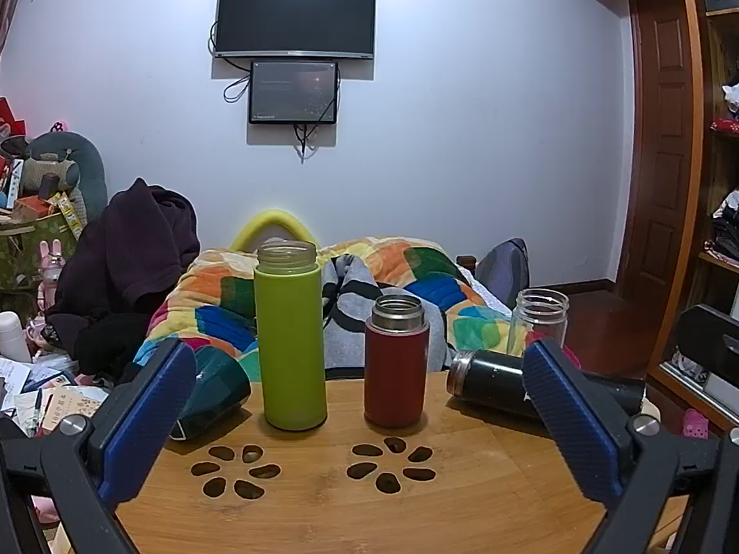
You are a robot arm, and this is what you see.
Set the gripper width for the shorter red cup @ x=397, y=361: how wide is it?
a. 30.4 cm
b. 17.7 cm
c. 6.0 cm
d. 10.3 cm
c.
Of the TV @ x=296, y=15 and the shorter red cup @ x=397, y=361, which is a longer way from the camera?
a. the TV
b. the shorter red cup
a.
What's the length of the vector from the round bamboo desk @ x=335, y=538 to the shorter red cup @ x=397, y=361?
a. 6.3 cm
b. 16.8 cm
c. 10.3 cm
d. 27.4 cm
b.
